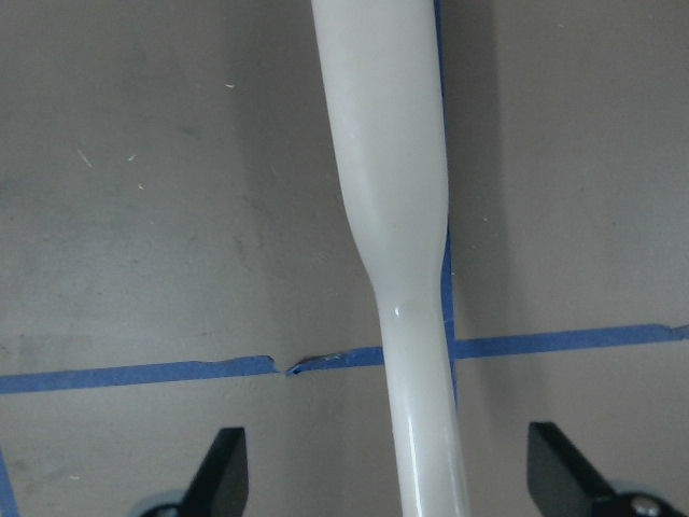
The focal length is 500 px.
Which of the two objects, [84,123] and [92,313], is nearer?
[84,123]

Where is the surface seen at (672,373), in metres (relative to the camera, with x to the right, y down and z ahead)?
(0.161, 0.056, 0.246)

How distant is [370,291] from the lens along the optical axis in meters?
0.238

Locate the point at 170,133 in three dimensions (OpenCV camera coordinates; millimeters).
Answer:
(-78, -56, 221)

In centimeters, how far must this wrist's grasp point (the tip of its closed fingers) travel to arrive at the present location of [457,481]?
3.4

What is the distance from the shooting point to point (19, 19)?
211mm

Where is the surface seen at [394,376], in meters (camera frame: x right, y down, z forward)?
(0.017, 0.042, 0.179)

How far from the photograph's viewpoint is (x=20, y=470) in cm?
26.4

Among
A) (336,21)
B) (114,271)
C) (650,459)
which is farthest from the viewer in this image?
(650,459)

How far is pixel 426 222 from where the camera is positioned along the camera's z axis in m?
0.175

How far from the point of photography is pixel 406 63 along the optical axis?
0.165 m

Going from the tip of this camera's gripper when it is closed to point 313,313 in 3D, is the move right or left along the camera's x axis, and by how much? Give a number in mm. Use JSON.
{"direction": "left", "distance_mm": 28}

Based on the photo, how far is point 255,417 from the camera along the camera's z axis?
0.836 feet

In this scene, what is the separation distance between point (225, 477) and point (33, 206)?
0.176 meters

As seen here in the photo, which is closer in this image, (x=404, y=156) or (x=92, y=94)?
(x=404, y=156)

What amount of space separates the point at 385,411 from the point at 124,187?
0.166 m

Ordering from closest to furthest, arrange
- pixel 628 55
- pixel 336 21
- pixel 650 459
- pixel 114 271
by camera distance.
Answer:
pixel 336 21 → pixel 628 55 → pixel 114 271 → pixel 650 459

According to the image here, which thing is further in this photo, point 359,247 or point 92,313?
point 92,313

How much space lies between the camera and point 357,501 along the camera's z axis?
0.266 metres

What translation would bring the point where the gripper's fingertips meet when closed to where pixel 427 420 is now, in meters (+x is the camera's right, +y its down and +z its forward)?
(0.016, -0.002, 0.013)

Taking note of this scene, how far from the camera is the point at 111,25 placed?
0.211 m

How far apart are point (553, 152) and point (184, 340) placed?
194 mm

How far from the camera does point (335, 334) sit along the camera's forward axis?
9.58 inches

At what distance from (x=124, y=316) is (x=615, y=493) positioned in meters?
0.214

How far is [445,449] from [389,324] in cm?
4.7

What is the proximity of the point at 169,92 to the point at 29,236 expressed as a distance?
0.315 feet

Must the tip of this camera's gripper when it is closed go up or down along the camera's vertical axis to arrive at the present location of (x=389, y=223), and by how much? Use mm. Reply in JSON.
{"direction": "up", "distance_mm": 71}
